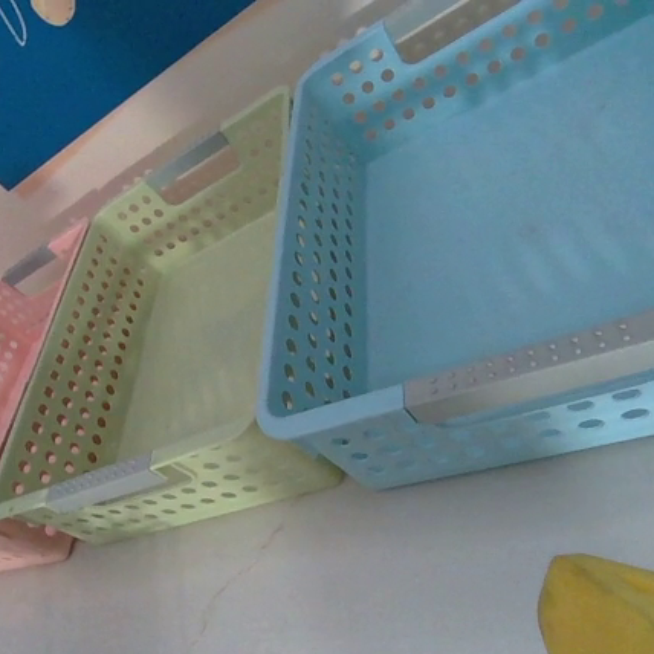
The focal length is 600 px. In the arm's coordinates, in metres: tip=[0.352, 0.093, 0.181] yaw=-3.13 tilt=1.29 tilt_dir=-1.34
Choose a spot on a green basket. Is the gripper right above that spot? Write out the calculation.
Green basket: at (121, 486)
Going straight down, the gripper lands: below the image
Offset right in the image ≈ -0.150 m
Offset up in the image ≈ 0.119 m
Image right, in the arm's axes = (cos(yaw), sin(yaw)) = (cos(-3.13), sin(-3.13)) = (-1.000, -0.012)
Image up, in the arm's axes = (-sin(yaw), cos(yaw)) = (0.012, -1.000)
Move = offset right · image right + offset up · image up = -0.150 · (-1.000, -0.012) + 0.119 · (0.012, -1.000) = (0.151, -0.117) m
Target = tip + move = (0.352, 0.093) + (0.151, -0.117) = (0.503, -0.024) m
Distance to move = √(0.151² + (-0.117)²) = 0.191 m
Lined up (within 0.02 m)? 0.191 ≥ 0.02, so no
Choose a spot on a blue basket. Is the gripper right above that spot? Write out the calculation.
Blue basket: at (541, 372)
Going straight down, the gripper lands: below the image
Offset right in the image ≈ 0.044 m
Offset up in the image ≈ 0.084 m
Image right, in the arm's axes = (cos(yaw), sin(yaw)) = (cos(-3.13), sin(-3.13)) = (-1.000, -0.012)
Image up, in the arm's axes = (-sin(yaw), cos(yaw)) = (0.012, -1.000)
Move = offset right · image right + offset up · image up = 0.044 · (-1.000, -0.012) + 0.084 · (0.012, -1.000) = (-0.043, -0.085) m
Target = tip + move = (0.352, 0.093) + (-0.043, -0.085) = (0.309, 0.008) m
Distance to move = √((-0.043)² + (-0.085)²) = 0.095 m
Lined up (within 0.02 m)? 0.095 ≥ 0.02, so no
